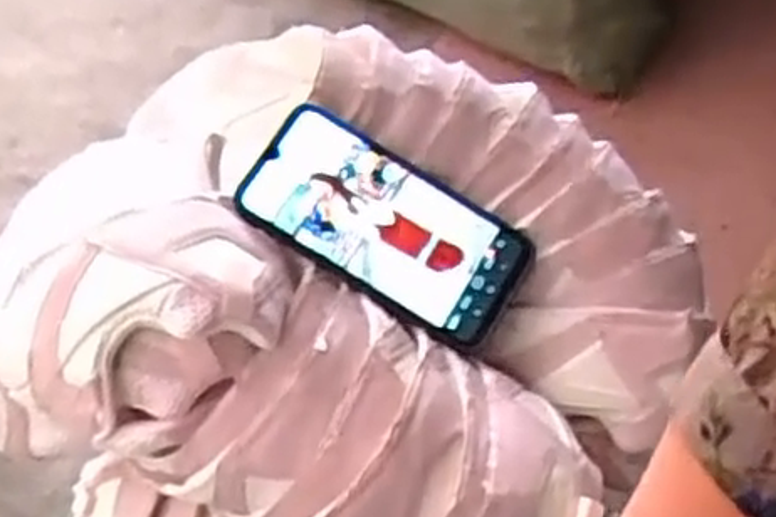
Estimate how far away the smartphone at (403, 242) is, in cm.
61.9
